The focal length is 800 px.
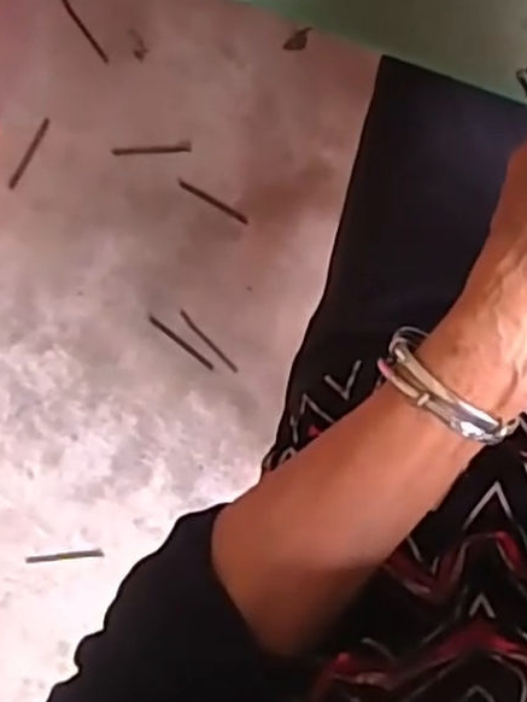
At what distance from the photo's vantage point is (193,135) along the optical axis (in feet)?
3.43

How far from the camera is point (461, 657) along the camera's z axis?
0.30 metres

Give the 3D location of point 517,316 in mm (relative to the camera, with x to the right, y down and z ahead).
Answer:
(97, -13, 299)

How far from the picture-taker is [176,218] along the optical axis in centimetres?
106.3

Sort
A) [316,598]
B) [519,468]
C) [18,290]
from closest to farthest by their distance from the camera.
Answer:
[316,598] < [519,468] < [18,290]

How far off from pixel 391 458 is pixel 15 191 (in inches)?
34.78

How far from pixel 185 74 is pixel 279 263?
276mm

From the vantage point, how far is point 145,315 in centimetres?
110.4

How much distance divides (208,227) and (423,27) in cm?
66.4

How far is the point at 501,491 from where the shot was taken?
39.8 centimetres

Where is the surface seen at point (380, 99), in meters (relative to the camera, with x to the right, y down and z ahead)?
(0.080, -0.175, 0.538)

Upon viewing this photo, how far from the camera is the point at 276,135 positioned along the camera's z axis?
1.03 metres

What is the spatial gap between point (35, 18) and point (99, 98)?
0.430 ft

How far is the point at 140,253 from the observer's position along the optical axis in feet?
3.54

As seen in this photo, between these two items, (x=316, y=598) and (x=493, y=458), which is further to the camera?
(x=493, y=458)

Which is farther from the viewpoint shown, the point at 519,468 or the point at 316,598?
the point at 519,468

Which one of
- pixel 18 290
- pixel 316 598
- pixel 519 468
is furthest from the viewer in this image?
pixel 18 290

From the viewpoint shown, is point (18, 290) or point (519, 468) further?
point (18, 290)

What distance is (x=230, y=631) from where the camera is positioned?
35.6cm

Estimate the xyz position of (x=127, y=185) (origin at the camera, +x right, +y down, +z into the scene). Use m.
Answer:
(-0.175, -0.220, 1.068)

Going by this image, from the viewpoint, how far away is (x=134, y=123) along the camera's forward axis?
3.476ft

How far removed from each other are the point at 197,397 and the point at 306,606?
783 millimetres

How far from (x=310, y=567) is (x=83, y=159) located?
2.756 ft
